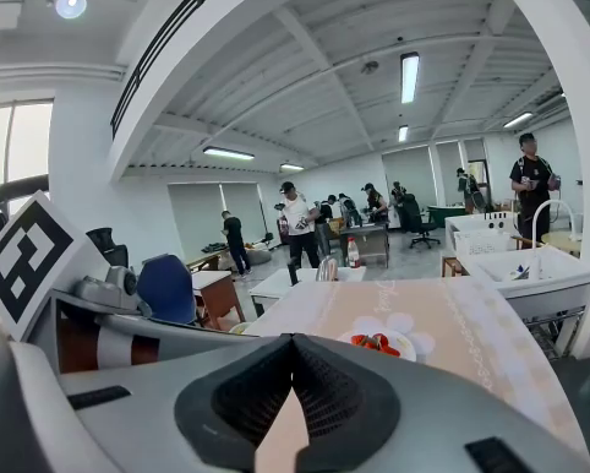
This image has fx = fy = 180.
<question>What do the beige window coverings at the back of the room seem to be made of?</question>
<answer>They seem to be made of fabric.</answer>
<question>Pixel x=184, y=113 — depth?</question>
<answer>2.06 metres</answer>
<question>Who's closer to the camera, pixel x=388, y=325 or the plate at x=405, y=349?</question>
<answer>the plate at x=405, y=349</answer>
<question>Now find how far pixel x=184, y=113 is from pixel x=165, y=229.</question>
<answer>2.48 metres</answer>
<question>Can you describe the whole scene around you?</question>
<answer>I'm in a spacious room with white walls, a beamed ceiling and bright strip lights, and several people in mostly dark clothes are standing among desks and chairs. Just past my gripper is a table with a pale checked and floral cloth, holding a plate with something red on it. To the right is a white sink with a curved faucet, and to the left are a blue chair and a black-and-white square marker.</answer>
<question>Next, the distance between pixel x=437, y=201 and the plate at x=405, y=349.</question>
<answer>5.81 metres</answer>
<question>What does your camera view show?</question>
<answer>It shows a large white room where several people are standing around desks and tables, seen from behind a dark gripper facing a table with a patterned cloth.</answer>
